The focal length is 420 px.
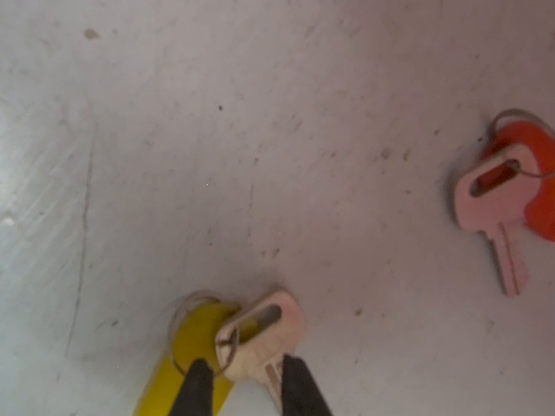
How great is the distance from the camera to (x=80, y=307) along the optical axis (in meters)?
0.098

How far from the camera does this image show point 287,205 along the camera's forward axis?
0.105m

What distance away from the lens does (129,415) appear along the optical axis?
0.116 meters

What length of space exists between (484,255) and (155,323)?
0.322ft

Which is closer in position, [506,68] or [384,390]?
[506,68]

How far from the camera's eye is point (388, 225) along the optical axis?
118mm

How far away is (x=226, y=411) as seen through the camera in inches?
4.99

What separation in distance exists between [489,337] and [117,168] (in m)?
0.131

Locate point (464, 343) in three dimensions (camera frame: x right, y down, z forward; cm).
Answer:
(6.0, 4.0, 14.9)

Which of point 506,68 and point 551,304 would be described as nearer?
point 506,68

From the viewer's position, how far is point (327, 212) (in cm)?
11.0

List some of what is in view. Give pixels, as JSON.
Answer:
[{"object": "yellow tag", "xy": [196, 353]}]

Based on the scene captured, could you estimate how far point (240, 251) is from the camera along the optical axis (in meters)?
0.106

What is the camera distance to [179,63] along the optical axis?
82 mm

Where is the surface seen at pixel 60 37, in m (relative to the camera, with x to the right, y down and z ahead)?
(-0.042, -0.030, 0.073)

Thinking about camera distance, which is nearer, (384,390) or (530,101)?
(530,101)
